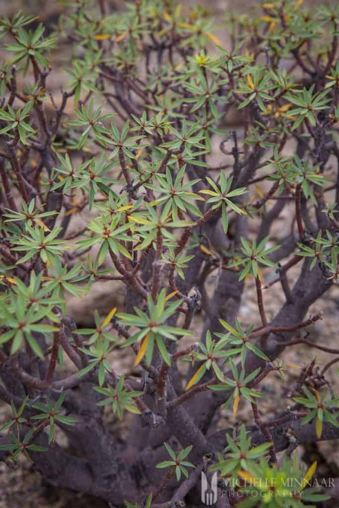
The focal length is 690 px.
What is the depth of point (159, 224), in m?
0.803
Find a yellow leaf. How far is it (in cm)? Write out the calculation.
Position in the image: (142, 350)
Endpoints: (136, 364), (149, 332)
Size in the image = sqrt((149 - 136)**2 + (364 - 332)**2) = 35 px
Physical size ~ 4.0 cm
Depth = focal length * physical size / size in the image = 690 * 4.0 / 35 = 78.9 cm
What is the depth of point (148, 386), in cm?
94.7
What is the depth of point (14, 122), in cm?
99.8
